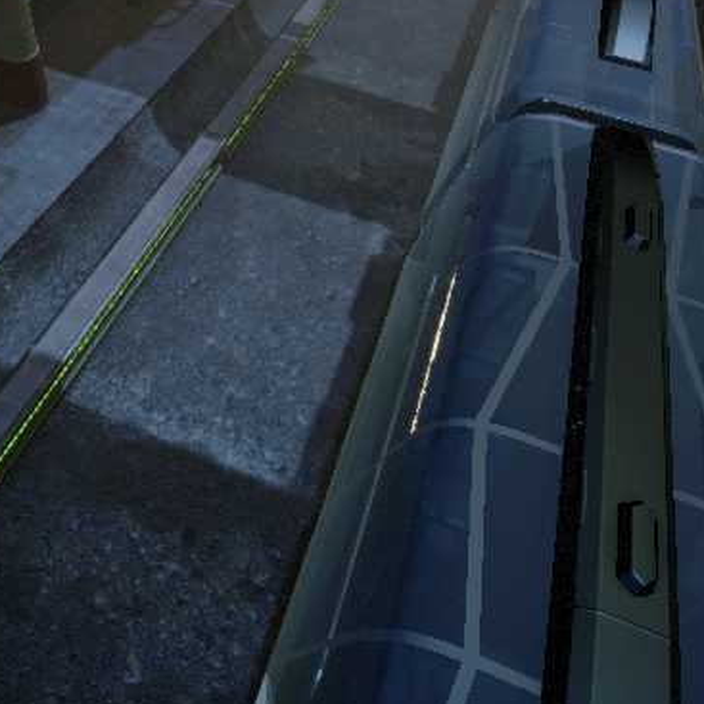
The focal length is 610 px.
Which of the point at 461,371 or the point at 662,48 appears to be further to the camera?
the point at 662,48

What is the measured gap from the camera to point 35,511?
29.1 ft

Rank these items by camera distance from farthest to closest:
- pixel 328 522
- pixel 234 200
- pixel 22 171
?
1. pixel 234 200
2. pixel 22 171
3. pixel 328 522

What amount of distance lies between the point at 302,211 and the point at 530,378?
8.28 m

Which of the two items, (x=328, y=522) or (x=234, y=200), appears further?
(x=234, y=200)

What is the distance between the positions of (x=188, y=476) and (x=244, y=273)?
4562 mm

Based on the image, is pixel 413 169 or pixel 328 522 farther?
pixel 413 169

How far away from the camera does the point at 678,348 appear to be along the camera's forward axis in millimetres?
12123

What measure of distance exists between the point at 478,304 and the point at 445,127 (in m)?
11.9

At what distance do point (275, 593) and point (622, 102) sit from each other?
8759mm

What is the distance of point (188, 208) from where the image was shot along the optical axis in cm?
1292

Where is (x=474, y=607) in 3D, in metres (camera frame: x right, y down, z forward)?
(0.63, 1.39, 3.63)

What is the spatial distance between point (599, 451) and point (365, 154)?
1281 centimetres

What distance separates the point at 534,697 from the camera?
16.8 ft

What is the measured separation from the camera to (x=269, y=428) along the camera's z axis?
10.6 meters

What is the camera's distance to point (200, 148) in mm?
13343

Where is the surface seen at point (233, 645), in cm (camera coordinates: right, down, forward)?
(-171, 404, 858)

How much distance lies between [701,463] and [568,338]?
487cm

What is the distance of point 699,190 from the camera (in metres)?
15.2

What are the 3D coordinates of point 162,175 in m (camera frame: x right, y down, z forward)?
(-4.43, -4.10, 13.44)

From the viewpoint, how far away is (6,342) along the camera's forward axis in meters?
10.0

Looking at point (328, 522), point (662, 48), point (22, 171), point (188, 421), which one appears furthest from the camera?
point (662, 48)

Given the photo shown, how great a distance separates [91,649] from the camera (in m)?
8.09
